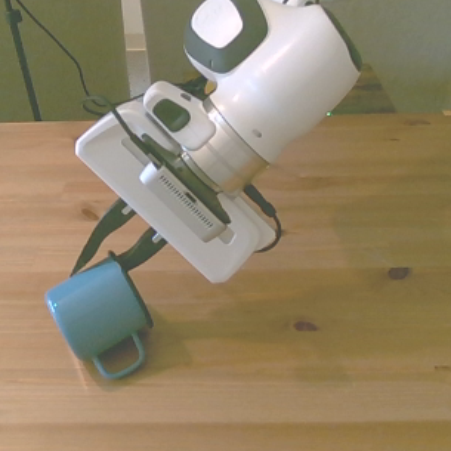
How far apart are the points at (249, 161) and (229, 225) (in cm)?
7.5
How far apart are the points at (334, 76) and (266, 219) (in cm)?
15.6
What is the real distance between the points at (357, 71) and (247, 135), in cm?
11.2
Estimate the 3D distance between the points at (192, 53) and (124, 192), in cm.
14.7
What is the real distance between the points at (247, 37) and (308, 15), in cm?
5.6
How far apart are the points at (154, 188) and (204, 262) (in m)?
0.09
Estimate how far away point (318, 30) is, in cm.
49.7
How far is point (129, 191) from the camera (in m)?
0.54
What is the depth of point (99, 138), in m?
0.53
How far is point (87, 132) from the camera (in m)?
0.53
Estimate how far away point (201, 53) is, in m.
0.54
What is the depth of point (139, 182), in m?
0.54
